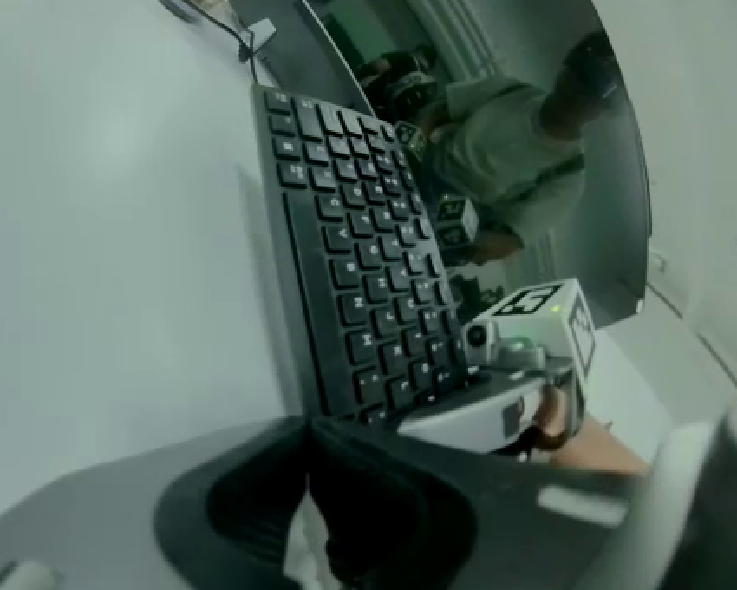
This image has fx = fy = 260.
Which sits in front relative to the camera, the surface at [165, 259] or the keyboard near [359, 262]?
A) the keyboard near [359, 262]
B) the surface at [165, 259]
B
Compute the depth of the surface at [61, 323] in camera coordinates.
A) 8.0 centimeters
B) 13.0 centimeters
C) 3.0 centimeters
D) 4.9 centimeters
D
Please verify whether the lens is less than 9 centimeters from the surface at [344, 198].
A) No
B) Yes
A
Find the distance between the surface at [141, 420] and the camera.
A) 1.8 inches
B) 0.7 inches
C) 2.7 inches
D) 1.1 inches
C
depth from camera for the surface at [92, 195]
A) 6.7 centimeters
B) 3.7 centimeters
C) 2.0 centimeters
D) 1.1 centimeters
A
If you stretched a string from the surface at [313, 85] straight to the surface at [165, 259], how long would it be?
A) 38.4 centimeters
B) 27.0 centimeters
A
